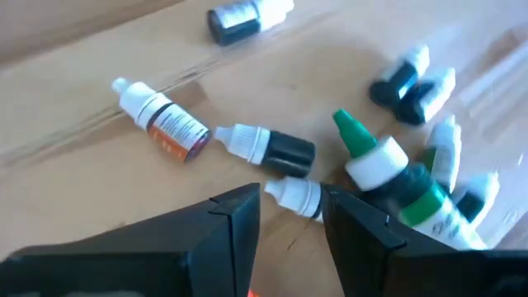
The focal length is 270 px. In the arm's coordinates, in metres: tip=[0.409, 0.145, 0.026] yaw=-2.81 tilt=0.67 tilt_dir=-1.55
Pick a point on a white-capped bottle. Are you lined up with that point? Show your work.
White-capped bottle: pixel (298, 196)
Going straight down, the gripper lands at: (283, 199)
Error right in the picture ≈ 0.006 m
Error up in the picture ≈ 0.001 m
Picture right, in the arm's axes = (cos(yaw), sin(yaw)) = (cos(-2.81), sin(-2.81)) = (-0.946, -0.326)
Picture up, in the arm's axes = (-sin(yaw), cos(yaw)) = (0.326, -0.946)
Move = error right × picture right + error up × picture up = 0.006 × (-0.946, -0.326) + 0.001 × (0.326, -0.946) = (-0.005, -0.003) m
New position = tip + move = (0.409, 0.145) + (-0.005, -0.003) = (0.404, 0.142) m
Length of the move = √((-0.005)² + (-0.003)²) = 0.006 m
Lined up (within 0.02 m)? 0.006 < 0.02, so yes
